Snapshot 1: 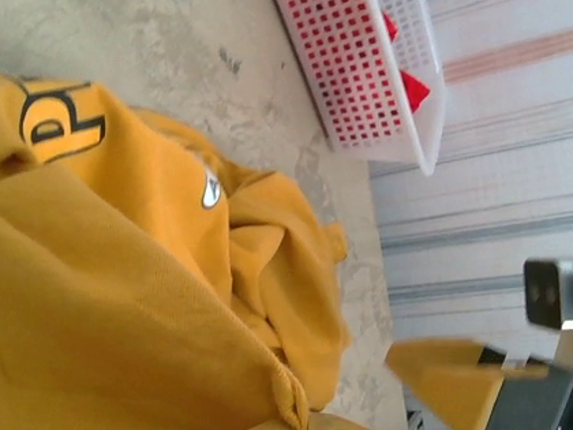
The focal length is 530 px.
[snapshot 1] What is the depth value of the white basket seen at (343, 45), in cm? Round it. 52 centimeters
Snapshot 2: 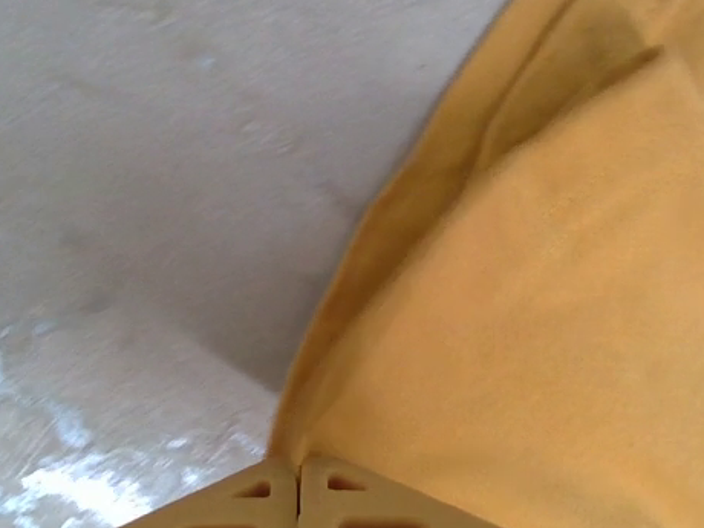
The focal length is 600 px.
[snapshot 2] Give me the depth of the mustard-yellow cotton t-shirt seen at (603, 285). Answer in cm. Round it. 15 centimeters
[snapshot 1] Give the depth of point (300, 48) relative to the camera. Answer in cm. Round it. 54 centimeters
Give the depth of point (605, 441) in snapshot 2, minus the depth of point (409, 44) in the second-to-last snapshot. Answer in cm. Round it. -56 centimeters
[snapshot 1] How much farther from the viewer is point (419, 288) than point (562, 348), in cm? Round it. 48 centimeters
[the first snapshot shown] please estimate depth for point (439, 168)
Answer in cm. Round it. 75 centimeters
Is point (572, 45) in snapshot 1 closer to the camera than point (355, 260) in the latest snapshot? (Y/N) N
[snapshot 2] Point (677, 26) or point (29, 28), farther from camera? point (677, 26)
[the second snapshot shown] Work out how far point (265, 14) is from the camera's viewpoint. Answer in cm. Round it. 12 centimeters
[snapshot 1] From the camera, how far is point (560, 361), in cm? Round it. 29 centimeters
